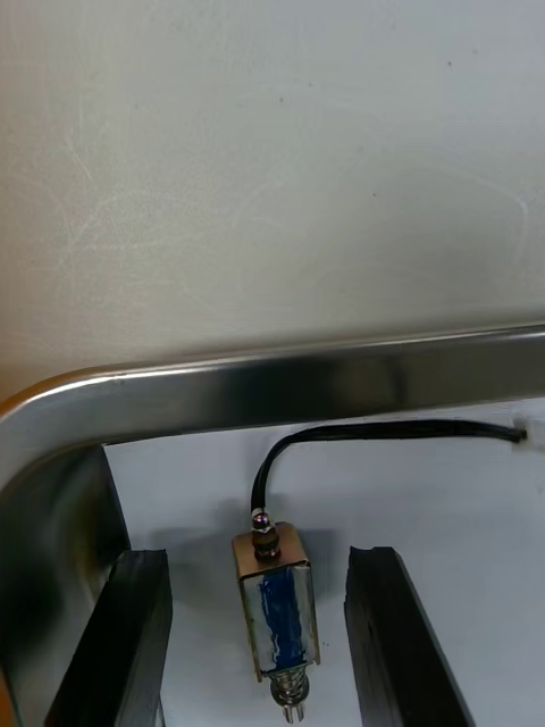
Between the surface at 360,167 and the surface at 332,387, the one closer to the camera is the surface at 332,387.
Of the metal tray at 295,382 and the surface at 263,304, the one nearer the lens is the metal tray at 295,382.
In the depth comparison of the surface at 485,701 and the surface at 28,581, the closer one is the surface at 28,581.
From where the picture was taken, the surface at 42,191 is about 9.0 centimeters away.
Seen from the camera, the surface at 251,300 lies at a depth of 9.7 centimeters.
Measured in 3D, the distance from the metal tray at 295,382 to the surface at 42,191 is 6.6 centimeters.
A straight line from the surface at 263,304 to the surface at 28,581 would be 7.2 centimeters long.
